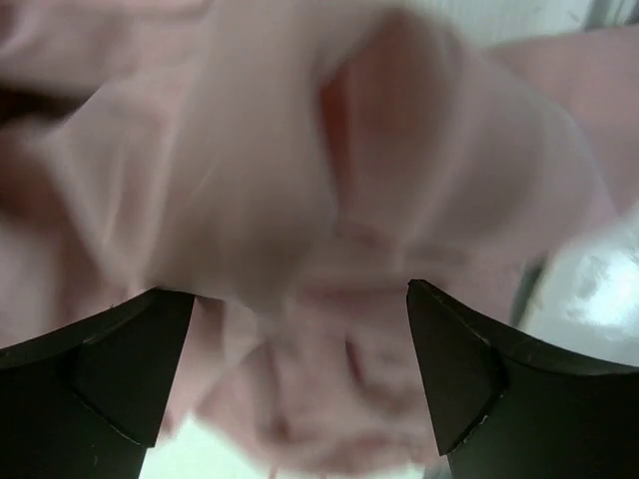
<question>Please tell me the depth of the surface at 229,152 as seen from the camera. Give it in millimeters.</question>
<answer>That's 125 millimeters.</answer>
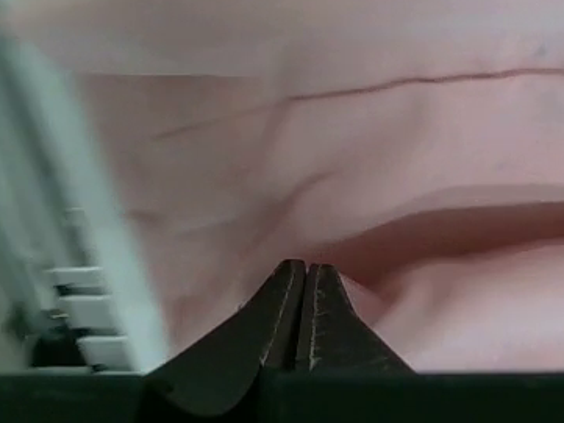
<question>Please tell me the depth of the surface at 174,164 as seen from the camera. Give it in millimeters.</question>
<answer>That's 172 millimeters.</answer>
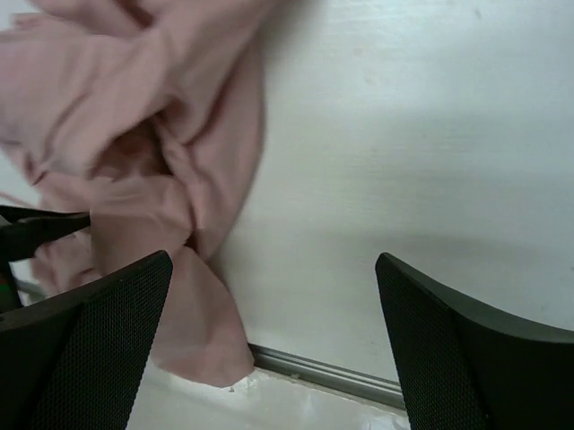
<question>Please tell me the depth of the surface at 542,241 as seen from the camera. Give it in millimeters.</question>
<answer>That's 247 millimeters.</answer>
